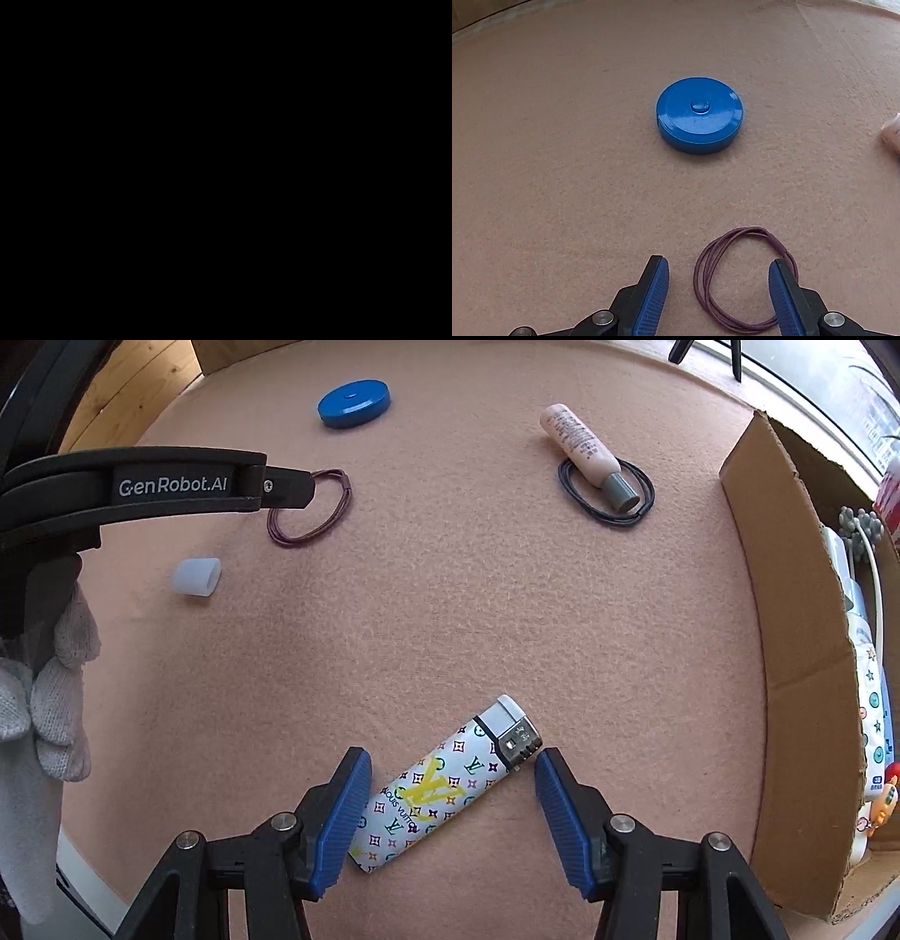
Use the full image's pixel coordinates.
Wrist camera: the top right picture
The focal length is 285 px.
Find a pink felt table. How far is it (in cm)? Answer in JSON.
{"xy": [531, 151], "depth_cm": 14.5}
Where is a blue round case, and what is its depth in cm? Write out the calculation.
Location: (701, 115)
Edge pixels: (655, 116), (744, 116)
Size in the image = 744 - 655 = 89 px
Physical size ~ 4.9 cm
Distance from the camera = focal length * physical size / size in the image = 285 * 4.9 / 89 = 15.7 cm
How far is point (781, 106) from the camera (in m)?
0.179
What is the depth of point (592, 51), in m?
0.182
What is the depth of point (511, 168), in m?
0.139
